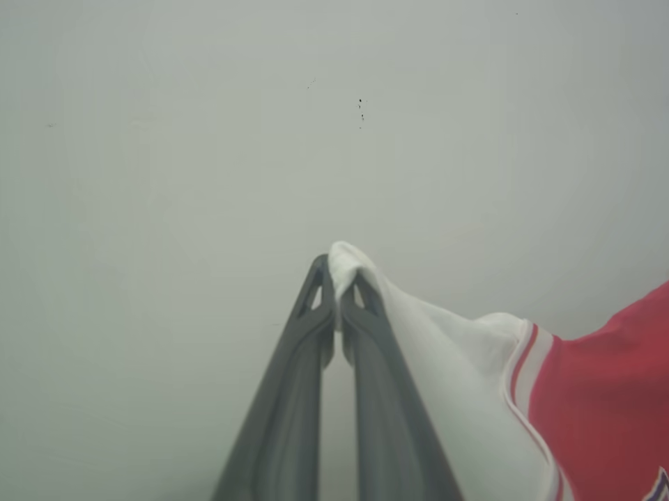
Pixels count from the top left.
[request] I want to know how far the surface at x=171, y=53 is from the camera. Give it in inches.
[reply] Estimated at 22.6 inches.
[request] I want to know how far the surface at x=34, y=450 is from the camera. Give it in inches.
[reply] Estimated at 25.5 inches.
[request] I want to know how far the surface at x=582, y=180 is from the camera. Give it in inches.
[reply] Estimated at 24.5 inches.
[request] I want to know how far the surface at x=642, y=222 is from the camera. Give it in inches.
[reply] Estimated at 25.0 inches.
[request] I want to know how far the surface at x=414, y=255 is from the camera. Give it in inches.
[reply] Estimated at 24.5 inches.
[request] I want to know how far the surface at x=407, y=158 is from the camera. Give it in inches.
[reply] Estimated at 24.0 inches.
